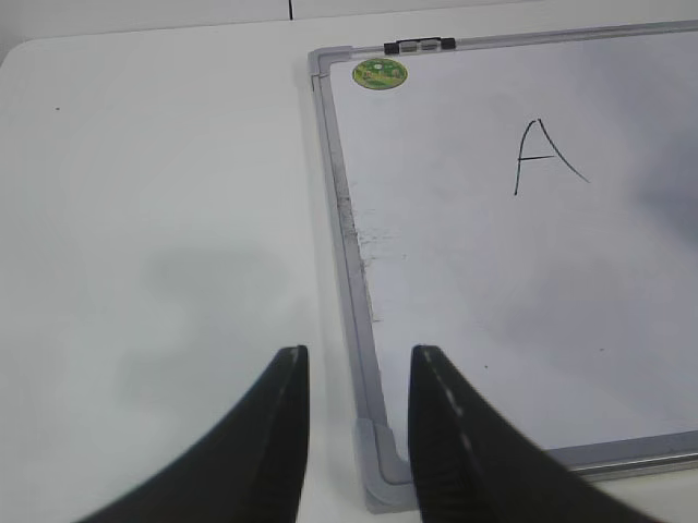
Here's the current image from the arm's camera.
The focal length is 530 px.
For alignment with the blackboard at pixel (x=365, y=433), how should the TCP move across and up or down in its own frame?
right: 0.7 centimeters; down: 14.3 centimeters
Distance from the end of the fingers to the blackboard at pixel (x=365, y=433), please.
20.8 centimeters
